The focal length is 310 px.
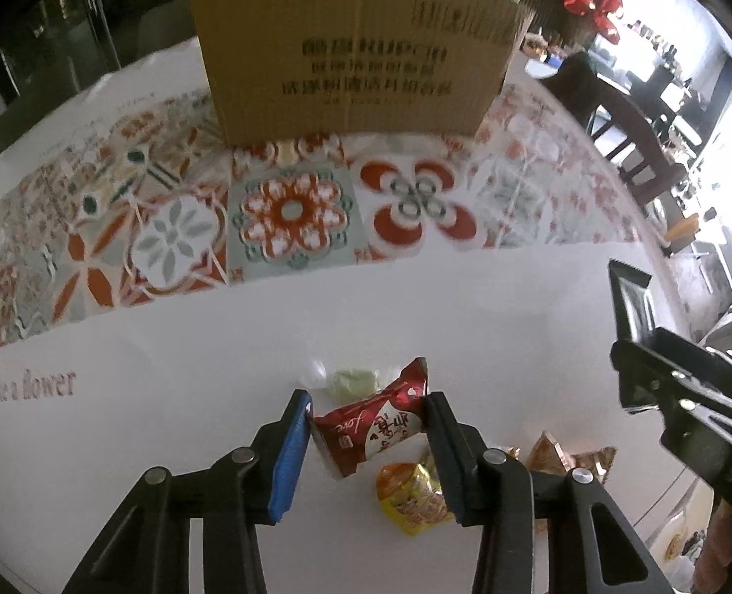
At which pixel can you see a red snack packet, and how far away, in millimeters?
(372, 426), 103 millimeters

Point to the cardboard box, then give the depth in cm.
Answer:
(357, 58), 16.4 cm

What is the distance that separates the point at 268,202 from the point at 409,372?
15.1 centimetres

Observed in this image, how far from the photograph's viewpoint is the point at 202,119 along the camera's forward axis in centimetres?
23.9

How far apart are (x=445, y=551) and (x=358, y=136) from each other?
0.998ft

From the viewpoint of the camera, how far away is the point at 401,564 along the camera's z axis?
0.12m

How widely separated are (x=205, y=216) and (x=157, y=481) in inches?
7.18

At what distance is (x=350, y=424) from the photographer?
0.10 metres

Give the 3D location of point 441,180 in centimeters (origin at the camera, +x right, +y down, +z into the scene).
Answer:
(5.8, -9.2, 22.4)

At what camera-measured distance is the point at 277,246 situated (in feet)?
0.61

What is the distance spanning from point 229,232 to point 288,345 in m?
0.09

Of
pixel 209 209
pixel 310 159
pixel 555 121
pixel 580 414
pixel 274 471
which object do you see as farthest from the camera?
pixel 555 121

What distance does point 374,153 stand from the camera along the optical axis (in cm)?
22.9

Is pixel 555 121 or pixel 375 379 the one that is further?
pixel 555 121

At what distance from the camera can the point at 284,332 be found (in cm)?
16.5

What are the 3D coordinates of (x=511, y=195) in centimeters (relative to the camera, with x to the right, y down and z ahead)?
(12.2, -8.8, 22.9)

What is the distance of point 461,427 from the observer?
0.09 meters

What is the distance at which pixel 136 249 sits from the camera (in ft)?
0.58

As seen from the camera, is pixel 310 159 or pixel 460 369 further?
pixel 310 159
